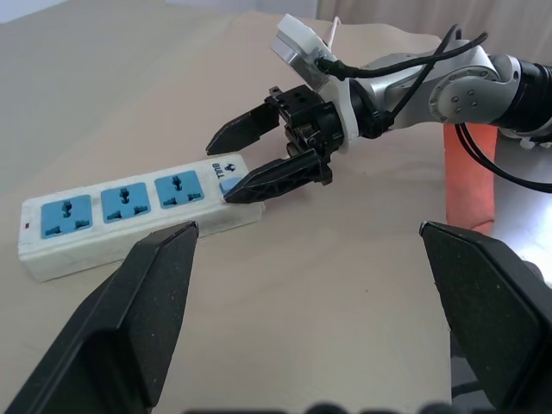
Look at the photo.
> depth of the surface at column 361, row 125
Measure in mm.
274 mm.
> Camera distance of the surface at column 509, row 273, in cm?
7 cm.
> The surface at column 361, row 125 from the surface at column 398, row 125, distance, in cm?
4 cm.
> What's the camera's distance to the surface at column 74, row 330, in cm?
6 cm.
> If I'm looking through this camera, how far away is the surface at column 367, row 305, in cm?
23 cm.
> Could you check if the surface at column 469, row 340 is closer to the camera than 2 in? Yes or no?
No.
